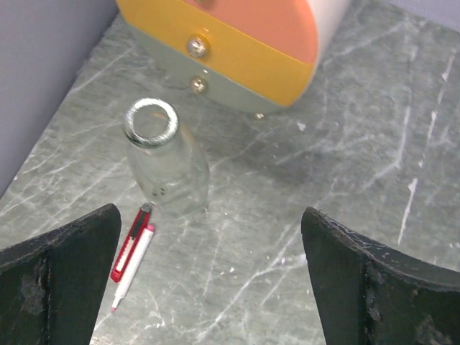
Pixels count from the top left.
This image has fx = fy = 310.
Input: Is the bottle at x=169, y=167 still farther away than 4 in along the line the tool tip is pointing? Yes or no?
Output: no
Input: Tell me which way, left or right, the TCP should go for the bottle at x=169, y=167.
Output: left
